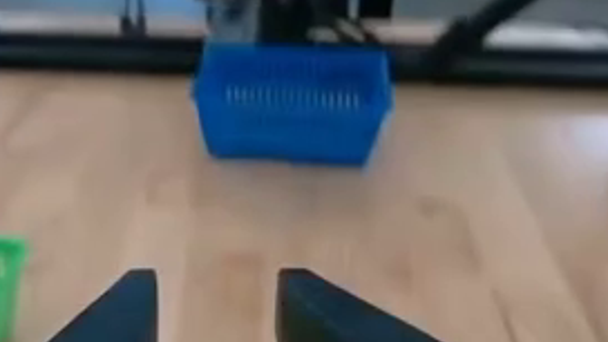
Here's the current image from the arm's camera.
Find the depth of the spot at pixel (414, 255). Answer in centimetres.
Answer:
50.1 centimetres
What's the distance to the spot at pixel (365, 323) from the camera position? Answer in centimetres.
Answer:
8.8 centimetres
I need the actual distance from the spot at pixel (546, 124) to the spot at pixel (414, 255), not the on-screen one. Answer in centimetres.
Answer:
24.5 centimetres
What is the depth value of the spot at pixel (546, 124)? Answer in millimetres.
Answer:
682 millimetres
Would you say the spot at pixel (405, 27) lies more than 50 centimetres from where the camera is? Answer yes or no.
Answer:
yes
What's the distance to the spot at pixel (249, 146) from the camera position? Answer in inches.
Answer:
22.9 inches
